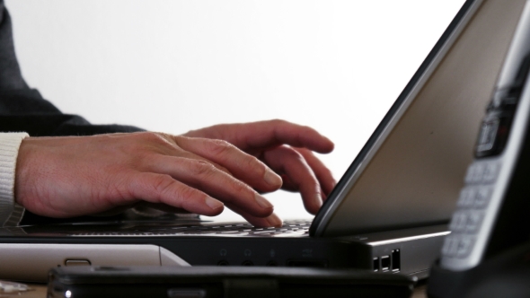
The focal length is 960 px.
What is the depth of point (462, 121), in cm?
63.9
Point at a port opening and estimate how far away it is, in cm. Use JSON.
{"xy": [308, 263], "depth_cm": 58.4}
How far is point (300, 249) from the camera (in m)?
0.583
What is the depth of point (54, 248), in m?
0.633
